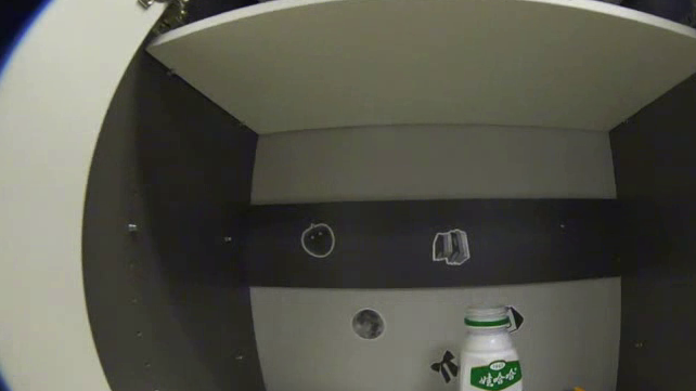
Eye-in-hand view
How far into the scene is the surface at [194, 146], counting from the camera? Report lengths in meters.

Roughly 0.347 meters from the viewpoint.

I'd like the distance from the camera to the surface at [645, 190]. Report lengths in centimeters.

Approximately 28.6 centimeters.

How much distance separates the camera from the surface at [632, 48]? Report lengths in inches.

Around 7.7 inches.

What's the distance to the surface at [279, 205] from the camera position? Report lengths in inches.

18.0 inches.

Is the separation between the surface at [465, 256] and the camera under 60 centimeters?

Yes.

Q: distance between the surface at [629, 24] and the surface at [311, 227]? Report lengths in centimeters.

41.8 centimeters or so.

